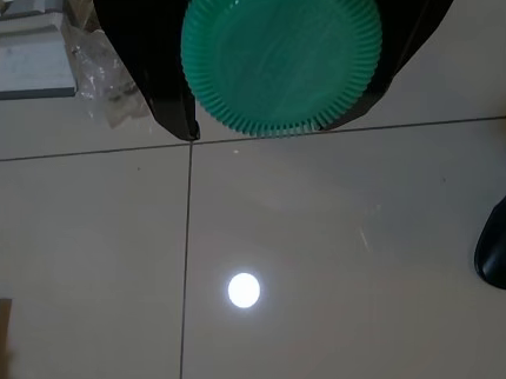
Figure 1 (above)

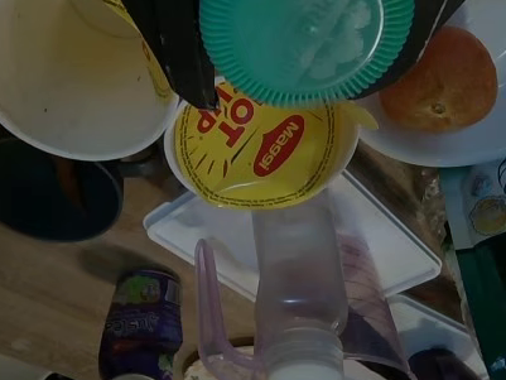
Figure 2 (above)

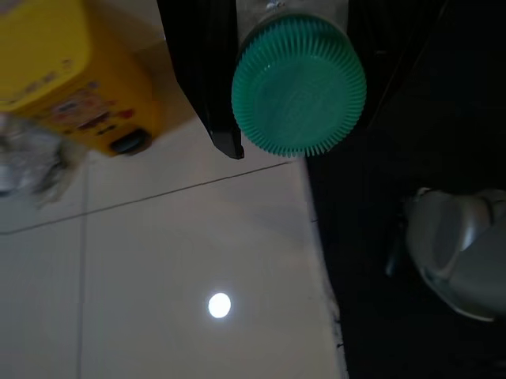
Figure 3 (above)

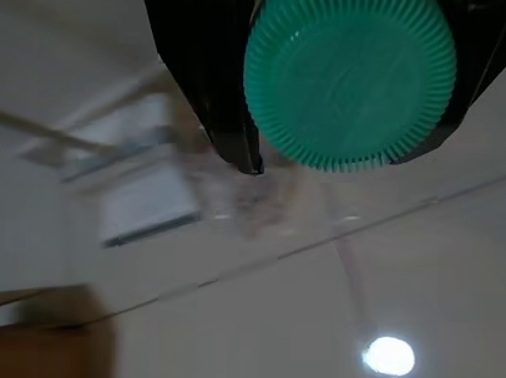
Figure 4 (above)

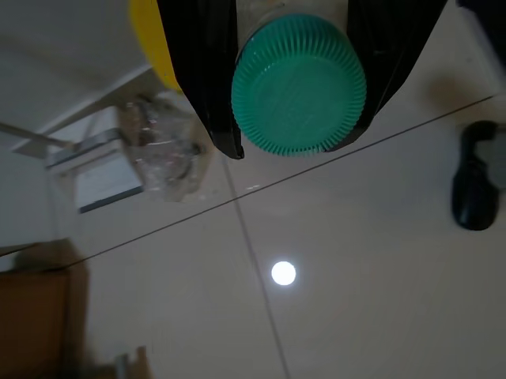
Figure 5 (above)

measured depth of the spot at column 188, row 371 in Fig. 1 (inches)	25.5
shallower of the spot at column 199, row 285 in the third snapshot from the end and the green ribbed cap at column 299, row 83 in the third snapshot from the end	green ribbed cap at column 299, row 83 in the third snapshot from the end
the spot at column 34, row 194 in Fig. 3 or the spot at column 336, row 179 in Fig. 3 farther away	spot at column 34, row 194 in Fig. 3
